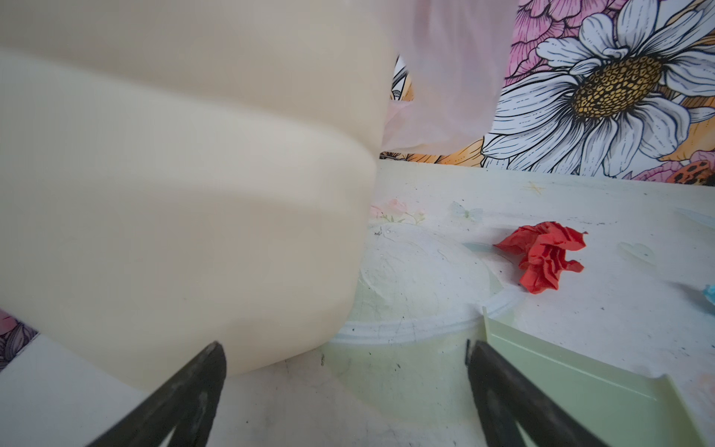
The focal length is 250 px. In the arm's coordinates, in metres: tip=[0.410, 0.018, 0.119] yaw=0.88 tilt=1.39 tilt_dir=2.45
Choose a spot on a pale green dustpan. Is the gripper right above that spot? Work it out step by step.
Pale green dustpan: at (631, 410)
Where the gripper would land: (339, 445)
Gap right in the picture: about 0.207 m
Gap up in the picture: about 0.018 m
Picture right, in the arm's axes = (cos(yaw), sin(yaw)) = (cos(0.88), sin(0.88)) = (0.637, 0.771)
Picture up, in the arm's axes = (-sin(yaw), cos(yaw)) = (-0.771, 0.637)
Move = gap right * picture right + gap up * picture up = 0.207 * (0.637, 0.771) + 0.018 * (-0.771, 0.637) = (0.118, 0.171) m
Target = tip + move = (0.410, 0.018) + (0.118, 0.171) = (0.528, 0.189) m
Distance to move = sqrt(0.118^2 + 0.171^2) = 0.208 m
Lined up (within 0.02 m)? 0.208 >= 0.02, so no
